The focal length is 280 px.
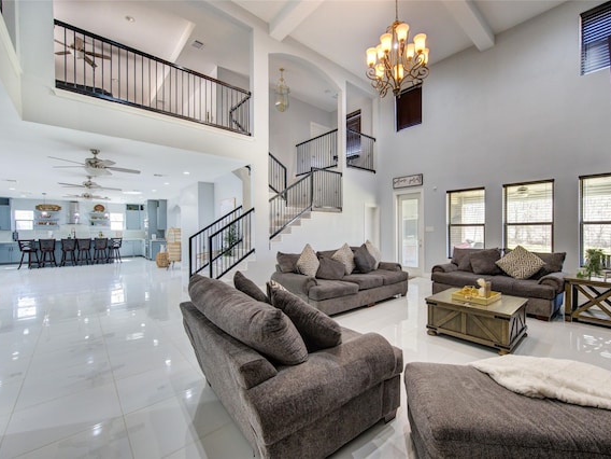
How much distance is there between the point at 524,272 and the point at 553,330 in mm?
1163

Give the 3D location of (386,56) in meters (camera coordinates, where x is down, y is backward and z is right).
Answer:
(-2.60, -4.13, 1.23)

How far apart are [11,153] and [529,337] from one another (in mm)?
8543

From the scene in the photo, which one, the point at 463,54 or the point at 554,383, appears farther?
the point at 463,54

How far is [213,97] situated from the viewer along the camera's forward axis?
25.2 ft

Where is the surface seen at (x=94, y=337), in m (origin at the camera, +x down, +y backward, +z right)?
(1.34, -3.58, -2.61)

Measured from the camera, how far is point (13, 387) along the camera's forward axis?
97.3 inches

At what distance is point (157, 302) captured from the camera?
17.3 ft

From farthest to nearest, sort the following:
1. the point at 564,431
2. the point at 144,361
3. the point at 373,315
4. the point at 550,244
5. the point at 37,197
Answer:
the point at 37,197 > the point at 550,244 > the point at 373,315 > the point at 144,361 > the point at 564,431

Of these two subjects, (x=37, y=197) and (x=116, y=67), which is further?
(x=37, y=197)

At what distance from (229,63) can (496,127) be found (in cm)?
650

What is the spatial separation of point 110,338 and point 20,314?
2.37m

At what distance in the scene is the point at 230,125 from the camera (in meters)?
7.24

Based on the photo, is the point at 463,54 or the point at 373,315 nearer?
the point at 373,315

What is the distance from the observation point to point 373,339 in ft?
5.91

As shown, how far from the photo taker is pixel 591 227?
15.5 ft

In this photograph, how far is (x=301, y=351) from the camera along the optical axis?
5.02ft

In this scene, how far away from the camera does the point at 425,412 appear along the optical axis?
50.1 inches

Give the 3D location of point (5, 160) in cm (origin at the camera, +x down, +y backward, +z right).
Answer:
(-133, -561, -573)

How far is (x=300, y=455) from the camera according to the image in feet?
4.61

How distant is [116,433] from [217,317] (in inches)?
42.0

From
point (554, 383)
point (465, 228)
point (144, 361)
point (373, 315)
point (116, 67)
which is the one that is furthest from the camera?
point (116, 67)

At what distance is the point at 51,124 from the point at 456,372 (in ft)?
17.1
